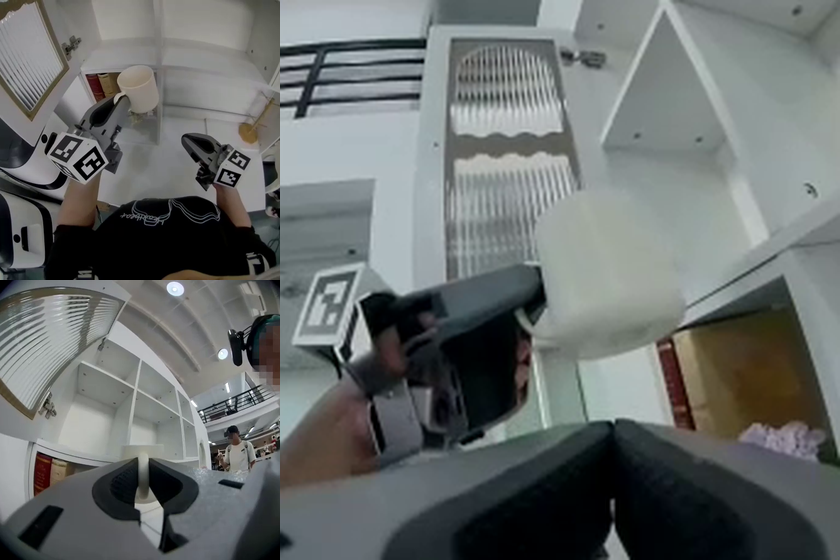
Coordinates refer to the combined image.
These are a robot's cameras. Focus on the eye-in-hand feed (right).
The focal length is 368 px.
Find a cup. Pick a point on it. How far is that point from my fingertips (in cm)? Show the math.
Where the fingertips would meet: pixel (593, 417), depth ≈ 10.7 cm
Cup: pixel (601, 267), depth ≈ 22.3 cm
Forward = object depth − fingertip depth = 22.3 − 10.7 = 11.6 cm
Right of the fingertips ≈ -0.2 cm
Down from the fingertips ≈ -3.9 cm
Distance = √(forward² + right² + down²) = √(11.6² + (-0.2)² + (-3.9)²) = 12.2 cm
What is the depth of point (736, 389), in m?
0.388
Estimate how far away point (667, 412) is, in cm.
45.6
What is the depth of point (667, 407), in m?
0.455
